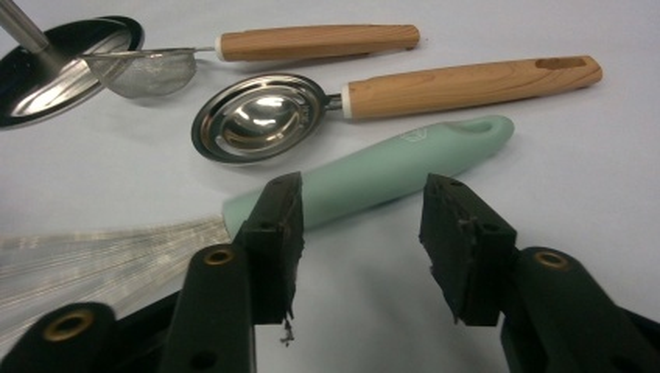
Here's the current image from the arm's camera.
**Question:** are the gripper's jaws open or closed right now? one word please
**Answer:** open

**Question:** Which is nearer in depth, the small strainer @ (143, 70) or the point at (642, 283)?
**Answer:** The point at (642, 283)

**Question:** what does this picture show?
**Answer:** a dark gripper is reaching over a pale surface with a few kitchen utensils on it, some with wooden handles and one with a green handle.

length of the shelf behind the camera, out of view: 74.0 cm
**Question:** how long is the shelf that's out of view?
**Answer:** the shelf is 74.0 cm long.

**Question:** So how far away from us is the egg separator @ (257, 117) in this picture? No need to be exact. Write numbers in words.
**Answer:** Eighteen centimetres

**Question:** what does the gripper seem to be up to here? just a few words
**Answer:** reaching to pick up a utensil

